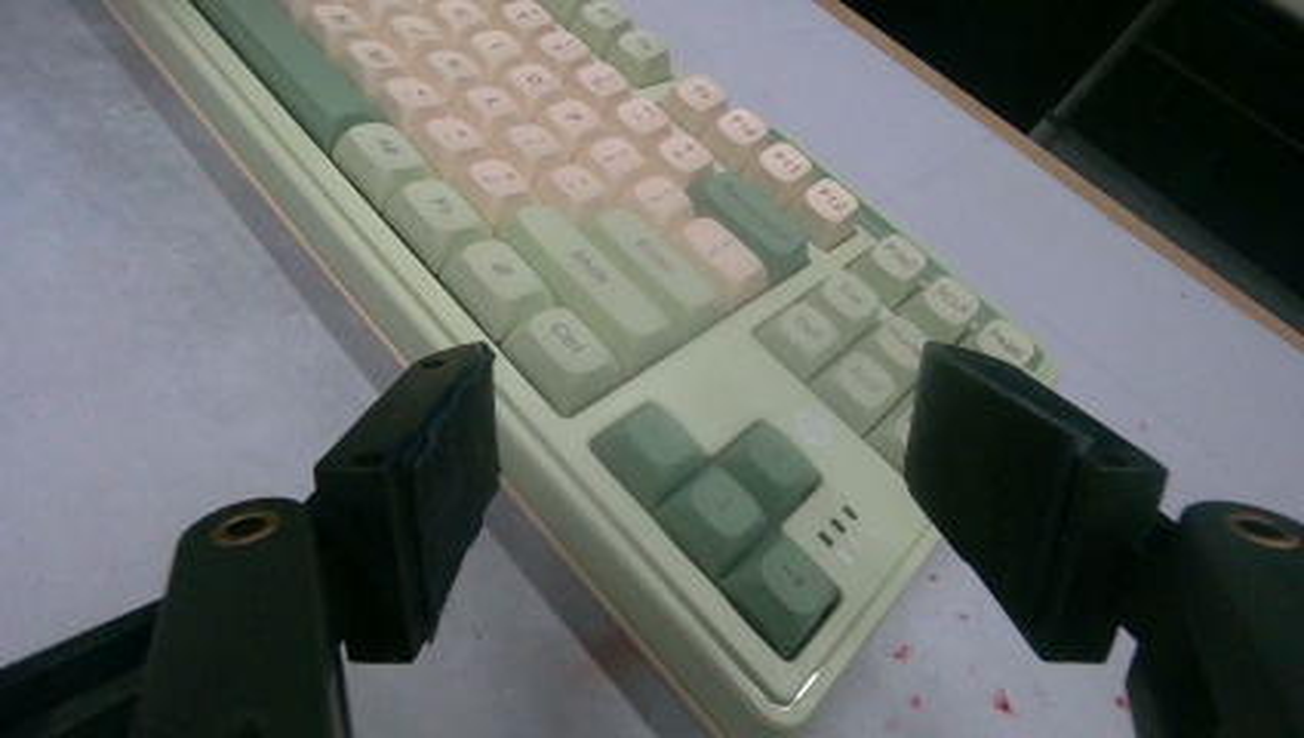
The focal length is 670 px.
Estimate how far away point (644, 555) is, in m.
0.129
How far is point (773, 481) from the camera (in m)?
0.140
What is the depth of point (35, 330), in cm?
13.7
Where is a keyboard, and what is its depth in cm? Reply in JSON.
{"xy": [527, 182], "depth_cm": 17.8}
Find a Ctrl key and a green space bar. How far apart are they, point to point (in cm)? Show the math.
Ctrl key: at (558, 355), depth ≈ 14.3 cm
Green space bar: at (290, 66), depth ≈ 17.3 cm
Gap in the image plane ≈ 10.6 cm
Depth gap = 17.3 - 14.3 = 3.0 cm
Straight-line distance = √(gap in the image plane² + depth gap²) = √(10.6² + 3.0²) = 11.0 cm
